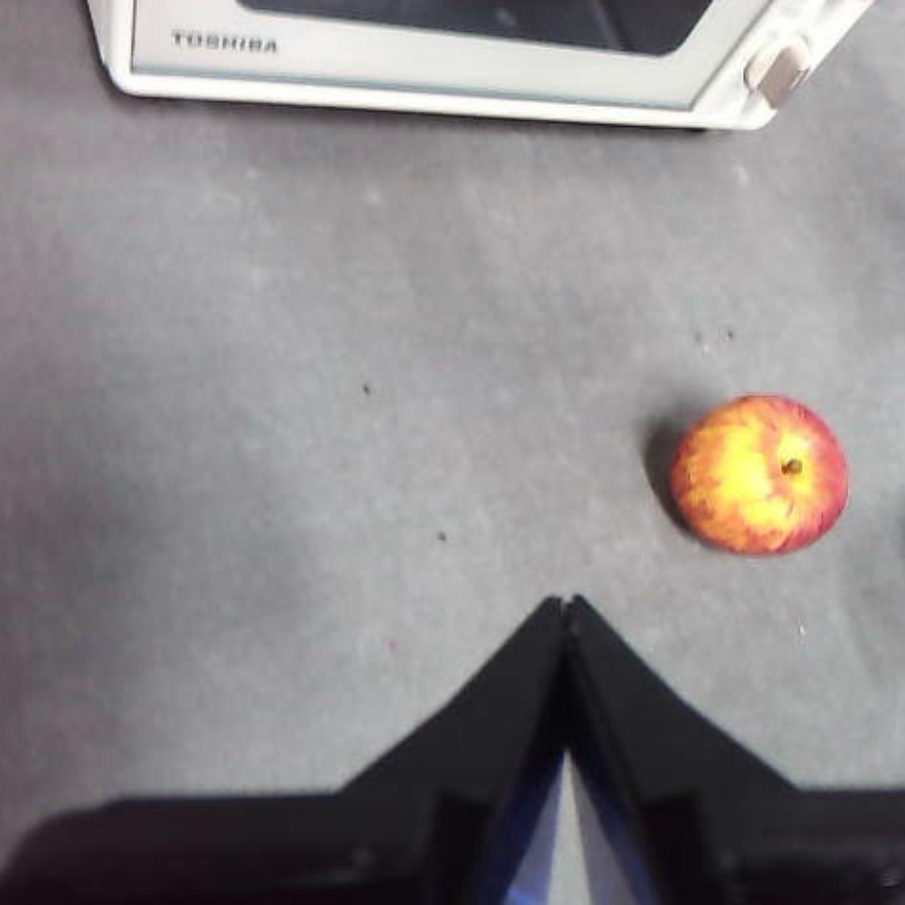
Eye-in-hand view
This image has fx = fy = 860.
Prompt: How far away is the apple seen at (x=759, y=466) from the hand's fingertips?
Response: about 0.27 m

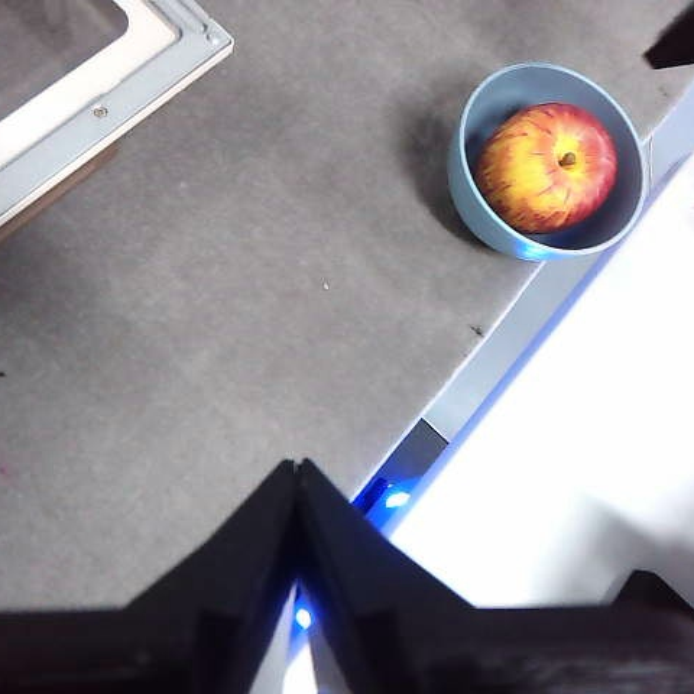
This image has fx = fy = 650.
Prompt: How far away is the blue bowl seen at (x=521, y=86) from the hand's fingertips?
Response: about 0.36 m

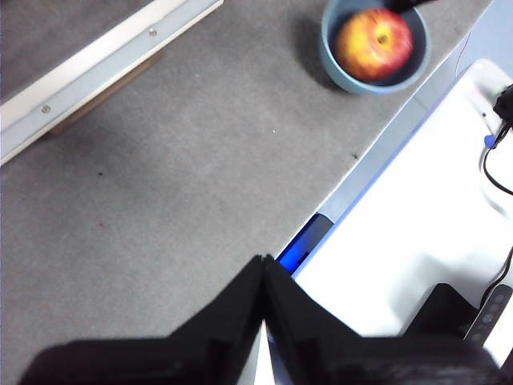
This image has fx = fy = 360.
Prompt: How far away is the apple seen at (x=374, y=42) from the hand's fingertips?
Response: about 0.34 m

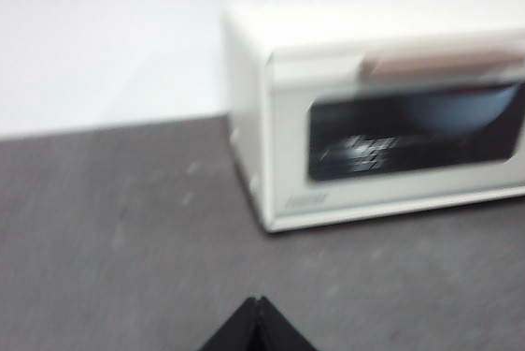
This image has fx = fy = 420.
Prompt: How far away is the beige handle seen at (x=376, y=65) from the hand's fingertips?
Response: about 0.28 m

